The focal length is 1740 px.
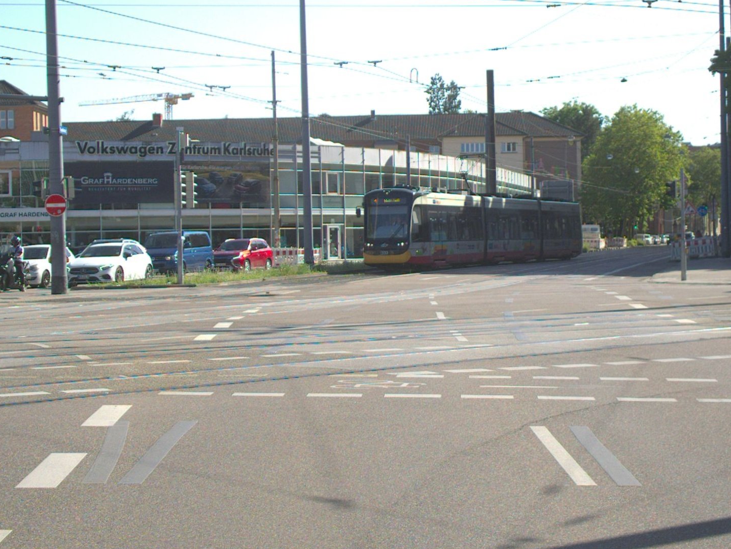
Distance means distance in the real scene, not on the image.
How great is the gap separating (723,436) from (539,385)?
12.8 ft

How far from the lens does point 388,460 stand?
1202cm

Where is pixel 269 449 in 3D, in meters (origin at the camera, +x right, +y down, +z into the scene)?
(-0.70, 1.25, 12.56)

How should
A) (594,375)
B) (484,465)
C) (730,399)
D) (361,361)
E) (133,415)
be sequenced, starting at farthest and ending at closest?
1. (361,361)
2. (594,375)
3. (730,399)
4. (133,415)
5. (484,465)

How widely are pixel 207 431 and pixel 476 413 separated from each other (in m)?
2.58

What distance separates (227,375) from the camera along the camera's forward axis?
18418 mm

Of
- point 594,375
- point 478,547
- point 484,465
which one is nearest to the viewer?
point 478,547

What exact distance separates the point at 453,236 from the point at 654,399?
189 feet

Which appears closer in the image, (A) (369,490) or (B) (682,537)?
(B) (682,537)

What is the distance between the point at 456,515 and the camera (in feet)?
32.7

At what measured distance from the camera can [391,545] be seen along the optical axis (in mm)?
8897

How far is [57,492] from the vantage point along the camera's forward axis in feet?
34.8

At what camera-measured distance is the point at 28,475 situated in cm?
1126

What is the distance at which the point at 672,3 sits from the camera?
30.7m

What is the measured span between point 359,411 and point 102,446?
3037mm

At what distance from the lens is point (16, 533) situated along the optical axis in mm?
9267

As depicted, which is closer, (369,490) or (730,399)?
(369,490)

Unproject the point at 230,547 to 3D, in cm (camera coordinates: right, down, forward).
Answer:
(-68, 138, 883)

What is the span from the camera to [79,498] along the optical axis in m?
10.4

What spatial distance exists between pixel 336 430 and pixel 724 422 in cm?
328

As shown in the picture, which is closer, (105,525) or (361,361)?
(105,525)

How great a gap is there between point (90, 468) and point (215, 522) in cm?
226

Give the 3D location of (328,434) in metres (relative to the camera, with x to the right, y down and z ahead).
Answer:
(-0.28, 1.22, 13.42)
